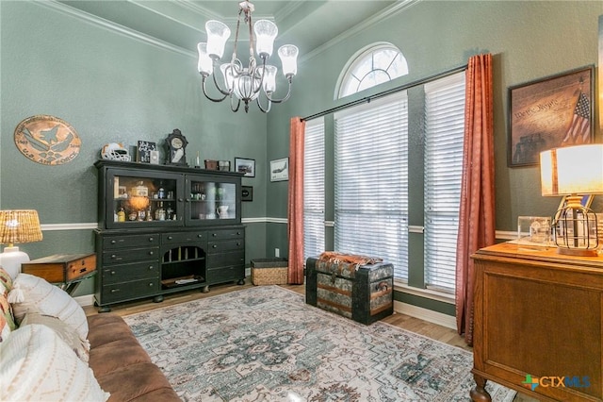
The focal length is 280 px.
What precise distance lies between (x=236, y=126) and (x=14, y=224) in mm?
3064

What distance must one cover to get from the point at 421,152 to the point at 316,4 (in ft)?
6.92

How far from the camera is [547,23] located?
2188 millimetres

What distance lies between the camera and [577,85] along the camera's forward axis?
6.70 feet

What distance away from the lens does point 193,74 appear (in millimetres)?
4223

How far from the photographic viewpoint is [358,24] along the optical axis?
11.4 feet

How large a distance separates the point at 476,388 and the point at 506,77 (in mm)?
2398

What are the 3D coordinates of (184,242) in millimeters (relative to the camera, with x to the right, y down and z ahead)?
(-1528, 546, 3629)

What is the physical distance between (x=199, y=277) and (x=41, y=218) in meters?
1.87

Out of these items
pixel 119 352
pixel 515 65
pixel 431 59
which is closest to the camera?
pixel 119 352

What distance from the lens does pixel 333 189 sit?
386cm

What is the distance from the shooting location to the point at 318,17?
3385 millimetres

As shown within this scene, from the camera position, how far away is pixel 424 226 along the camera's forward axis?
290cm

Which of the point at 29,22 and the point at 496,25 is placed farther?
the point at 29,22

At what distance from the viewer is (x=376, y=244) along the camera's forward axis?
11.1 feet

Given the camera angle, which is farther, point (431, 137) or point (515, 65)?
point (431, 137)

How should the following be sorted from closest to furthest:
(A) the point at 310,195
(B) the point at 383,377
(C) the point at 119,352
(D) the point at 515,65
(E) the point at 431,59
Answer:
(C) the point at 119,352, (B) the point at 383,377, (D) the point at 515,65, (E) the point at 431,59, (A) the point at 310,195

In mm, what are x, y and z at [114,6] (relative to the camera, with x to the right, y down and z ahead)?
(-2156, -2242, 3211)

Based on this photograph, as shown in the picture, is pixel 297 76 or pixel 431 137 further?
pixel 297 76

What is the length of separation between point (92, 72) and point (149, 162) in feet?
4.02

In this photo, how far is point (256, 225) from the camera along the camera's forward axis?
16.2 feet

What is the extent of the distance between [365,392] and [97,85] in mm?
4272

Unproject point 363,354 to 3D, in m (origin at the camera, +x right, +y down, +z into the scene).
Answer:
(0.48, 1.20, 2.19)
